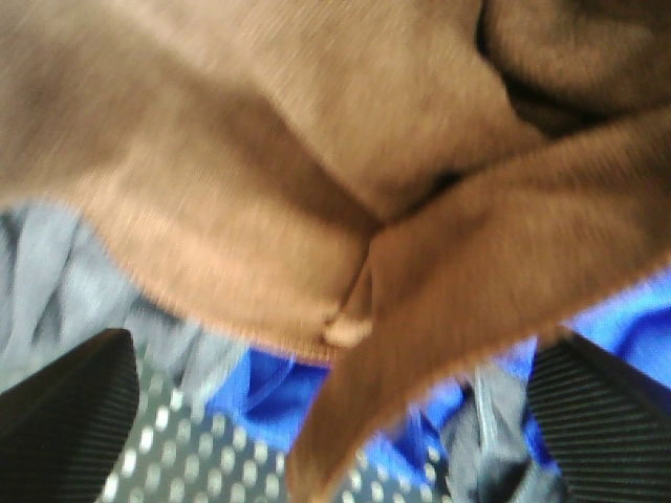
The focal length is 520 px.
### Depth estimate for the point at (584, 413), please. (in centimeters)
10.0

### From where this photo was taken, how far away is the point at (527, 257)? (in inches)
4.1

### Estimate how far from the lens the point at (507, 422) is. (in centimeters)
20.2

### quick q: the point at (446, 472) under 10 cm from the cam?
Nope

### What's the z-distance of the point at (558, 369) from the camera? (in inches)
4.3

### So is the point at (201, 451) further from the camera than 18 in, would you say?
Nope

